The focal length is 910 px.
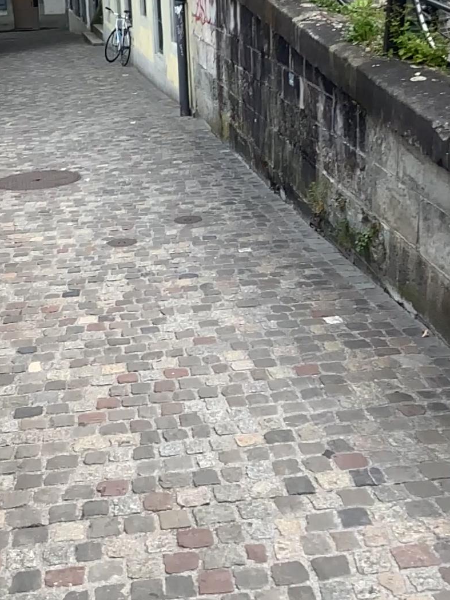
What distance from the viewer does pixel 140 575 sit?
2.53 m

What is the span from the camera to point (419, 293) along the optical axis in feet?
13.5

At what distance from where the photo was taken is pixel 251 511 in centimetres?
279

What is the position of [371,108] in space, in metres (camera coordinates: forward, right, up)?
(4.18, 0.68, 0.88)

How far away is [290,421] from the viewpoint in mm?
3315

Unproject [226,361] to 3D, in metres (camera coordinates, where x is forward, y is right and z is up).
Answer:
(3.83, 0.00, -0.25)

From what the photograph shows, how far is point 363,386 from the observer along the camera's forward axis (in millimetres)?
3543

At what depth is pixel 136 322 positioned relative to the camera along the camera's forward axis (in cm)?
424

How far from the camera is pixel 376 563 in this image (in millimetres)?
2545

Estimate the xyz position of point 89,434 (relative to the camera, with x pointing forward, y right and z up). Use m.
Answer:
(3.28, -0.48, -0.48)

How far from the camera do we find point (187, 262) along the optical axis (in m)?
4.93

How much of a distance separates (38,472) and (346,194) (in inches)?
98.1

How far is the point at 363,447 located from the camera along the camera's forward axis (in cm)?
312
